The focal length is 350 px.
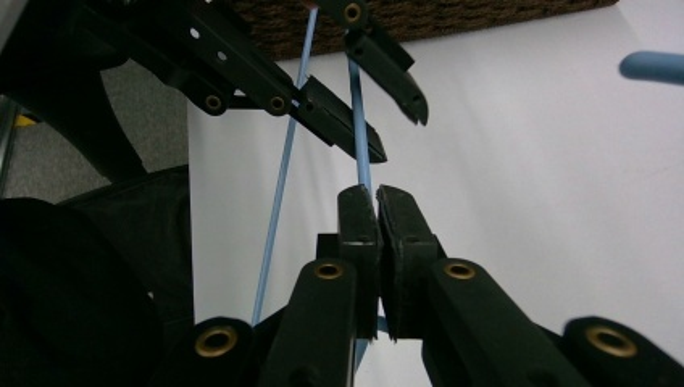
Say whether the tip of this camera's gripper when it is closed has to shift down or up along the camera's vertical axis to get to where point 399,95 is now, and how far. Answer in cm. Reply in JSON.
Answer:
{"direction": "up", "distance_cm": 4.1}

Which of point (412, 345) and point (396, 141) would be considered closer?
point (412, 345)

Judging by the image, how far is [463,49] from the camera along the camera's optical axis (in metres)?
0.333

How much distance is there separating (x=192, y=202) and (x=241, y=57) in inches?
7.24

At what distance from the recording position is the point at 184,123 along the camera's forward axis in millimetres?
1116

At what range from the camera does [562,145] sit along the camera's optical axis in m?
0.285

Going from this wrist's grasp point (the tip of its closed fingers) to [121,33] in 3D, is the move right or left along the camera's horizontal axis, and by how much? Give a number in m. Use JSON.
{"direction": "left", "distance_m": 0.081}

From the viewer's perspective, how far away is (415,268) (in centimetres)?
7.6

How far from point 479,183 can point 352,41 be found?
0.634 ft

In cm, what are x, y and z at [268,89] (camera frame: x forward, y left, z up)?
(13.1, 2.7, 3.9)

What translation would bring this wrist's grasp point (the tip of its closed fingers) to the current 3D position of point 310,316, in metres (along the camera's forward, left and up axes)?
(-0.054, 0.014, -0.014)

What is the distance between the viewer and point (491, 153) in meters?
0.285

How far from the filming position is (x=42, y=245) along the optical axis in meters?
0.300

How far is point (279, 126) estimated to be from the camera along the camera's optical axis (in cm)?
30.5

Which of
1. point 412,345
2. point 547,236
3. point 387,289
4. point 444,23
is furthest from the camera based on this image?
point 444,23

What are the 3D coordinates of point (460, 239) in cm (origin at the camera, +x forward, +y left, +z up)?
(25.7, -8.7, -3.4)

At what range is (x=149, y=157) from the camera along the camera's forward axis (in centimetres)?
106.7

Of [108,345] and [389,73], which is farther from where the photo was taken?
[108,345]

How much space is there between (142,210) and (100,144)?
0.525ft

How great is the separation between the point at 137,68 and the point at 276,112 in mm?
1350

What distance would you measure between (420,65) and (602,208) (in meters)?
0.191

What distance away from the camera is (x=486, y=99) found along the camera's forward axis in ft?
1.009

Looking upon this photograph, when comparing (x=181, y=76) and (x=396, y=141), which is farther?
(x=396, y=141)

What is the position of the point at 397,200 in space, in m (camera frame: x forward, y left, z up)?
(0.095, -0.015, -0.002)

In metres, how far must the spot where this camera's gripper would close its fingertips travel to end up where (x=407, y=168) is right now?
0.178

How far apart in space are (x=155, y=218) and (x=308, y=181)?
0.206m

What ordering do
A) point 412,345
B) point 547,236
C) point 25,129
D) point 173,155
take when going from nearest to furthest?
point 412,345 → point 547,236 → point 173,155 → point 25,129
